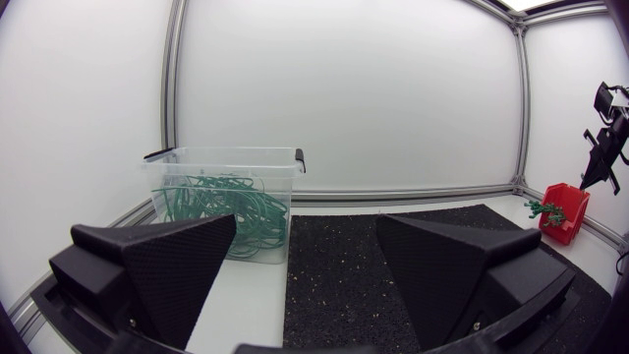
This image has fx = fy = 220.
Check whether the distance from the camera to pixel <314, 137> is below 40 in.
yes

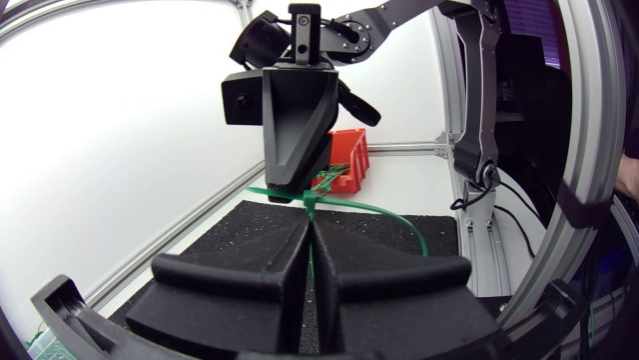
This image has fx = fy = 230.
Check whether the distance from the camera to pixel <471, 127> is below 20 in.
yes

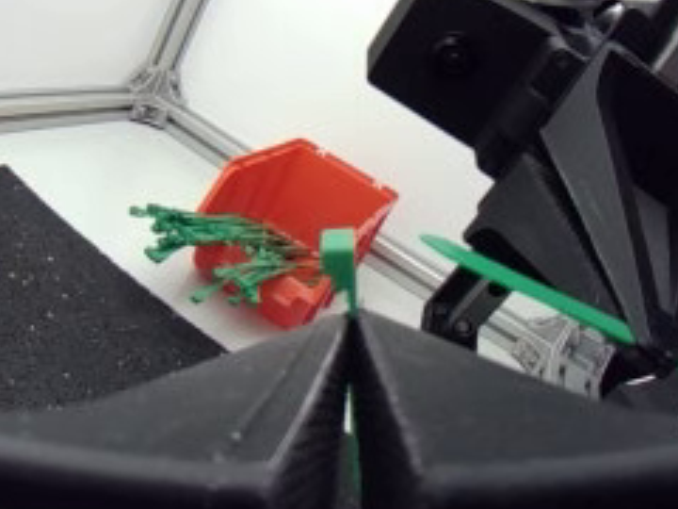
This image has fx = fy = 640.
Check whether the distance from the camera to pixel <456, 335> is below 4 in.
no

